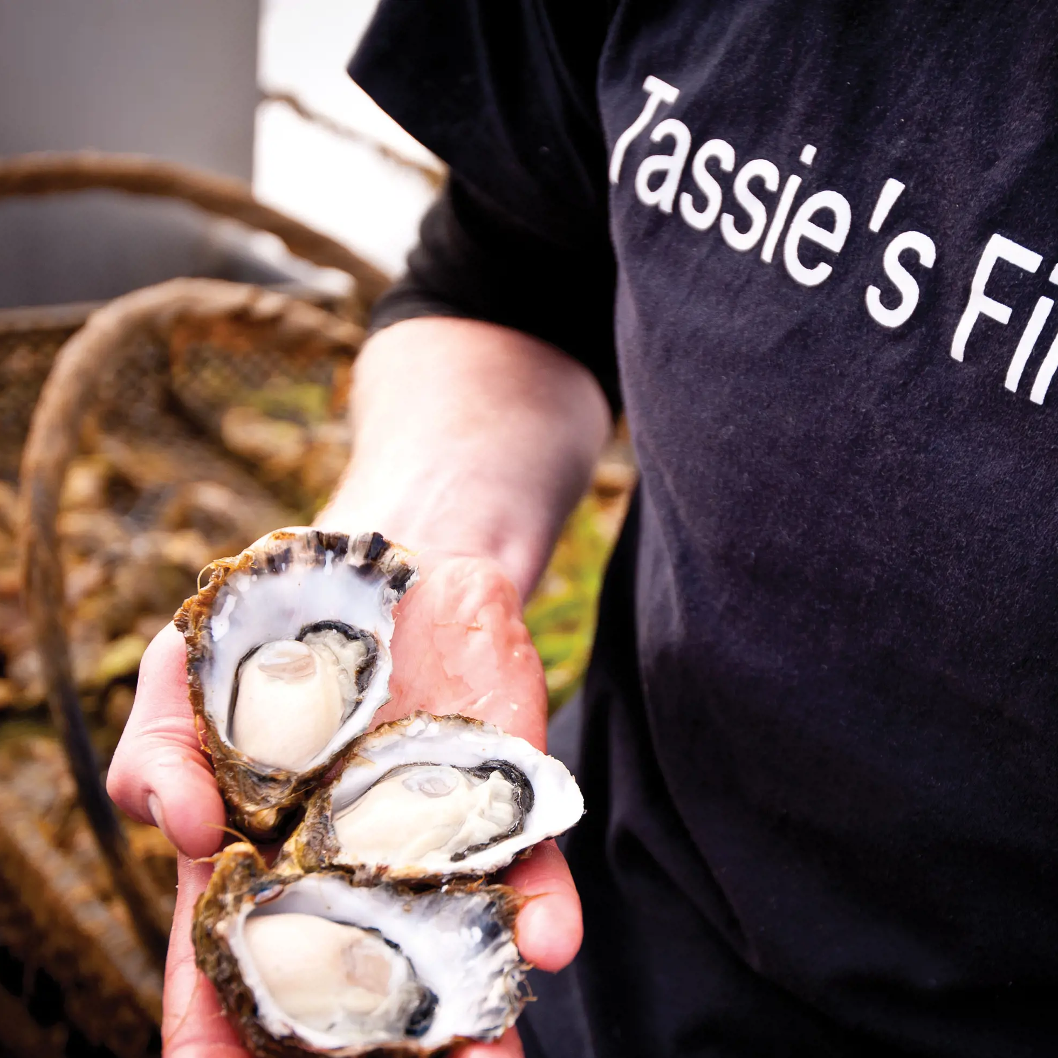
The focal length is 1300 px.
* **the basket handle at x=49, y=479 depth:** 51cm
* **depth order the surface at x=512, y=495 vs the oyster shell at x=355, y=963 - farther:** the surface at x=512, y=495
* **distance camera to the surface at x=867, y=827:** 32cm
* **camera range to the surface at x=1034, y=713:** 29cm
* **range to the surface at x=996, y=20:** 28cm
